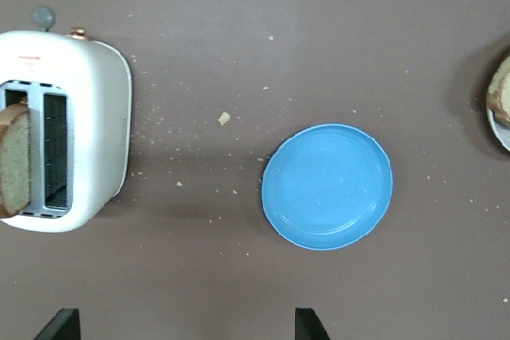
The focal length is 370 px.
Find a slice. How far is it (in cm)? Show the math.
Position in the image: (3, 171)
Edges: (2, 111), (3, 217)
Span in the image = √((3 - 2)² + (217 - 111)²) = 106 px
Real span ≈ 10.4 cm
Depth = focal length · real span / span in the image = 370 · 10.4 / 106 = 36.3 cm
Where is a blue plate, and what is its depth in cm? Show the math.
Position in the image: (326, 186)
Edges: (262, 187), (392, 187)
Span in the image = 392 - 262 = 130 px
Real span ≈ 19.9 cm
Depth = focal length · real span / span in the image = 370 · 19.9 / 130 = 56.6 cm
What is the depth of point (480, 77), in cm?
52.6
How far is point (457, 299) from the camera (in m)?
0.621
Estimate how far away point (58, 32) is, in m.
0.515
